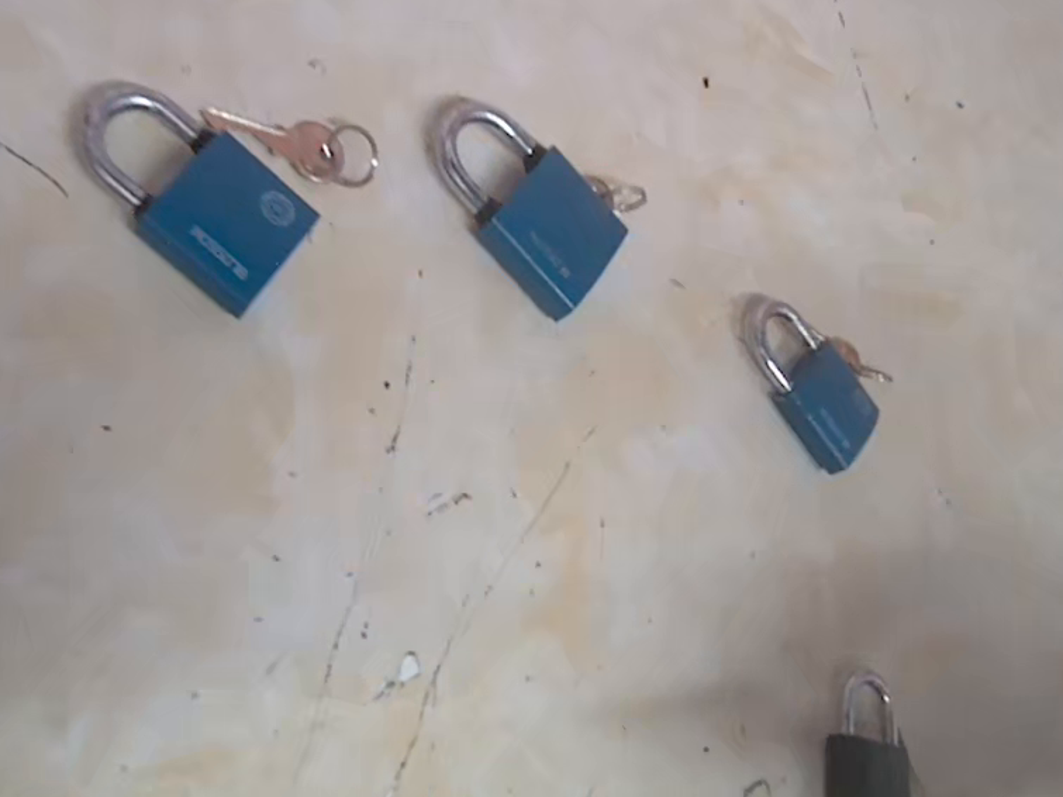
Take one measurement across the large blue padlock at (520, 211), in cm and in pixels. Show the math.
True size ~ 6.4 cm
Endpoints: (436, 164), (608, 261)
Apparent size = sqrt((608 - 436)**2 + (261 - 164)**2) = 197 px
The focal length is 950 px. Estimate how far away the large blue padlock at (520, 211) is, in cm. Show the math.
Depth = focal length * true size / apparent size = 950 * 6.4 / 197 = 30.9 cm
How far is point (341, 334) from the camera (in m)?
0.28
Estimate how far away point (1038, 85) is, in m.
0.57
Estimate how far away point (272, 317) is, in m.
0.27
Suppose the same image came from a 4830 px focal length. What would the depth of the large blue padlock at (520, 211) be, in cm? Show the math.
Depth = focal length * true size / apparent size = 4830 * 6.4 / 197 = 156.9 cm
